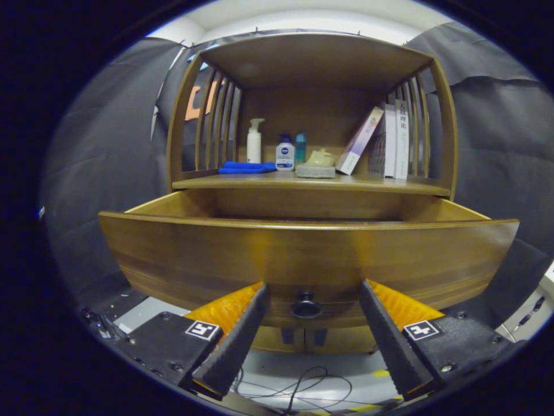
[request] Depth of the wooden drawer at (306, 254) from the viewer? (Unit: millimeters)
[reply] ~131 millimetres.
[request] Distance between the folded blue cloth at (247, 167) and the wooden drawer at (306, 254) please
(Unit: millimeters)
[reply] ~424 millimetres.
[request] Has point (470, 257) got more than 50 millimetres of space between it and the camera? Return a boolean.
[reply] True
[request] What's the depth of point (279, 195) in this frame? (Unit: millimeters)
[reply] ~428 millimetres.
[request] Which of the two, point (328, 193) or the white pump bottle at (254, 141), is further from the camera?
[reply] The white pump bottle at (254, 141).
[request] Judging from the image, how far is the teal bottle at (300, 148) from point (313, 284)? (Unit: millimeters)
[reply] ~526 millimetres.
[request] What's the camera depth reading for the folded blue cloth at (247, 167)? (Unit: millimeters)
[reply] ~506 millimetres.
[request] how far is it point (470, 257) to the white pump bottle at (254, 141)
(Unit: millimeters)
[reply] ~600 millimetres.
